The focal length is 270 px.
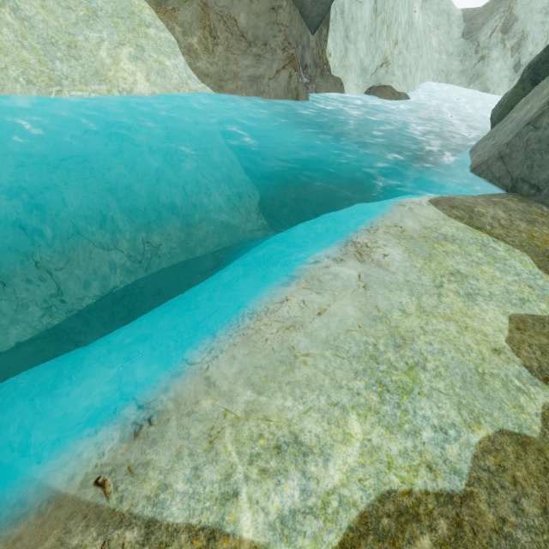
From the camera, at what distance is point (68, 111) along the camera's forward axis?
38.8 feet

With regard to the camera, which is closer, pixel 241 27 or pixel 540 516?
pixel 540 516

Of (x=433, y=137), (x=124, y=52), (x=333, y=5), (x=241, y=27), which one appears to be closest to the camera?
(x=124, y=52)

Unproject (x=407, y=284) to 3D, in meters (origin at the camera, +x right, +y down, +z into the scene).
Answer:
(3.07, 0.23, 6.35)

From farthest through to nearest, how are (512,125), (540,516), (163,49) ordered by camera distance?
(163,49) > (512,125) > (540,516)

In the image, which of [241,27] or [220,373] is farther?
[241,27]

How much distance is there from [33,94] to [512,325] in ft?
59.7

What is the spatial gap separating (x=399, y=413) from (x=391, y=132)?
23581 mm

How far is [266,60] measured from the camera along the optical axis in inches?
652

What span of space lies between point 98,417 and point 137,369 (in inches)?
35.0

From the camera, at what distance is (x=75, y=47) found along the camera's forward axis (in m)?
12.5

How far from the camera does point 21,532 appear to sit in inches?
116

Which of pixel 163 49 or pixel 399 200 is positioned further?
pixel 163 49

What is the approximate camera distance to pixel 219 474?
330 cm

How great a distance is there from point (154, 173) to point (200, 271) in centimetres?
505

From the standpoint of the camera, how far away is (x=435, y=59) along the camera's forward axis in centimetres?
3294

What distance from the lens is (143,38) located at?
46.9 ft

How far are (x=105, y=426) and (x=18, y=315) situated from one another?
9.74m

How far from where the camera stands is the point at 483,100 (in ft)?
109

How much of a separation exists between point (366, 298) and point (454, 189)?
11.7 metres

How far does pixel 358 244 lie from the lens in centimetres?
750

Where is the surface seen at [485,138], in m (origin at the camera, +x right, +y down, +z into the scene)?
(10.76, -6.95, 14.02)

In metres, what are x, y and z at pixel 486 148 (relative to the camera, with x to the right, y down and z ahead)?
(10.18, -6.03, 13.16)
